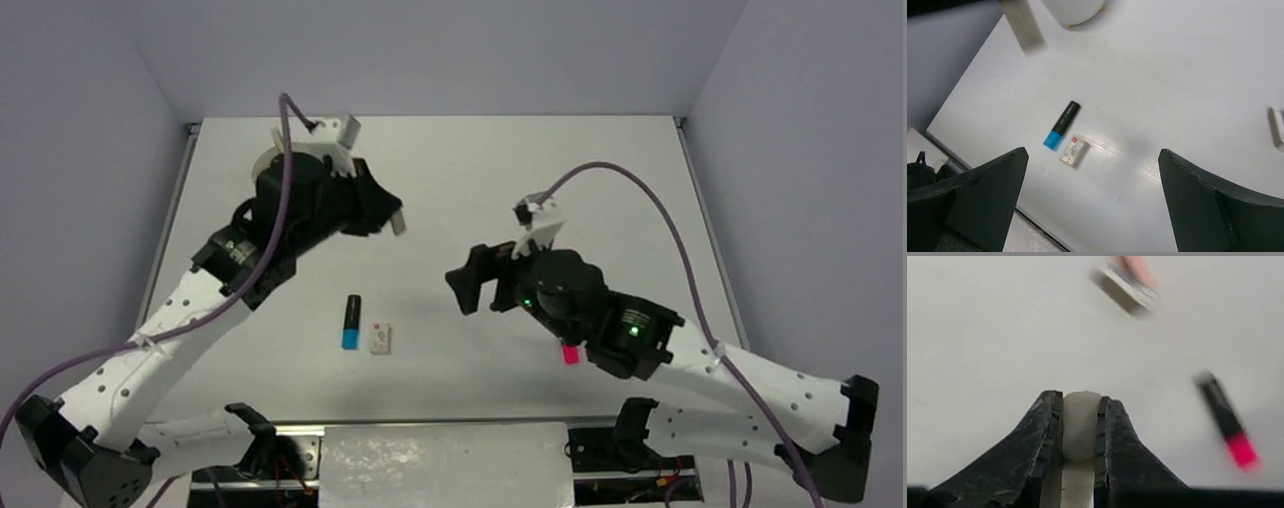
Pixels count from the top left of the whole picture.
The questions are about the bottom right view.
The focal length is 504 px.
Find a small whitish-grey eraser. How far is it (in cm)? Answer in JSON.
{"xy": [1080, 424], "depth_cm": 13.8}
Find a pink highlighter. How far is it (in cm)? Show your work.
Location: (1225, 421)
Endpoints: (1202, 373), (1250, 469)
Size in the image = sqrt((1250 - 1202)^2 + (469 - 373)^2) = 107 px
Actual size ≈ 11.3 cm
Depth = focal length * actual size / size in the image = 504 * 11.3 / 107 = 53.2 cm
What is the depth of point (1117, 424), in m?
0.116
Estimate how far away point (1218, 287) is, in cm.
58.7
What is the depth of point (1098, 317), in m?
0.505
